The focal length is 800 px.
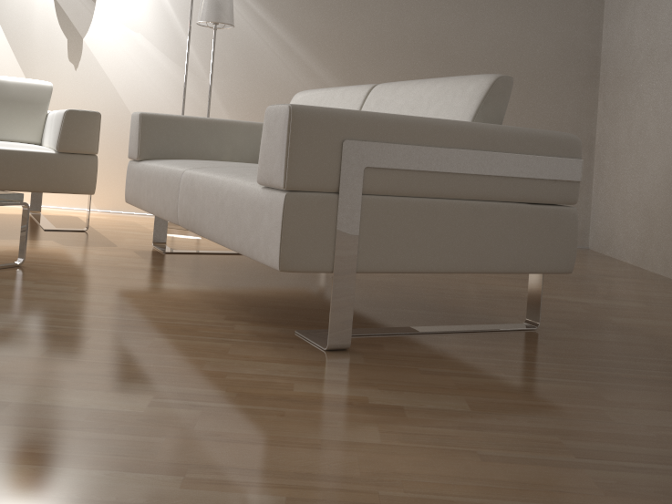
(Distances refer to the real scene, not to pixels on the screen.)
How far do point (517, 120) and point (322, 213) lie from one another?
3260mm

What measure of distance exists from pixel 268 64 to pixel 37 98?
138 cm

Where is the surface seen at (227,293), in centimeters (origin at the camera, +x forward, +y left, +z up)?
(258, 35, -13)

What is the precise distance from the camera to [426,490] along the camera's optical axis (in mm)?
1212

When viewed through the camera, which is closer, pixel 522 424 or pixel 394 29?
pixel 522 424

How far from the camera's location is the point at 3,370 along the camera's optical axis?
62.9 inches

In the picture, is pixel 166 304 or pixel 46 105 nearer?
pixel 166 304

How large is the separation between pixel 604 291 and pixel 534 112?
1.88 meters

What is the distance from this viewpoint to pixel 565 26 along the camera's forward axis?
15.7 ft

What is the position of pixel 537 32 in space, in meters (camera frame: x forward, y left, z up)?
(4.79, -1.24, 1.34)

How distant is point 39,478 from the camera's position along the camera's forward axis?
1.14 metres

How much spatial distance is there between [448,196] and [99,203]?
331 centimetres

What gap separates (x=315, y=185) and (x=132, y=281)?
3.37 ft

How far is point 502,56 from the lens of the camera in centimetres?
480

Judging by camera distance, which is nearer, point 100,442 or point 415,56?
point 100,442

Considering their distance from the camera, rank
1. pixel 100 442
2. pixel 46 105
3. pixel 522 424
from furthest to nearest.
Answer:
pixel 46 105
pixel 522 424
pixel 100 442

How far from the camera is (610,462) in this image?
4.55 feet

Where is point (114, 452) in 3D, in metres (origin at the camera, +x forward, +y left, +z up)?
(1.25, 0.33, -0.30)

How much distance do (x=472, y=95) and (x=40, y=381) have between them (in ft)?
4.56

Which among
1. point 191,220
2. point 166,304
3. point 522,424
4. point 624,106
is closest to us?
point 522,424

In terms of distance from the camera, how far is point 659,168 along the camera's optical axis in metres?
3.97

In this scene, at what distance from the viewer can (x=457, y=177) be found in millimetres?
2042

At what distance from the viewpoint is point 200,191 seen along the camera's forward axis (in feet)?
7.91
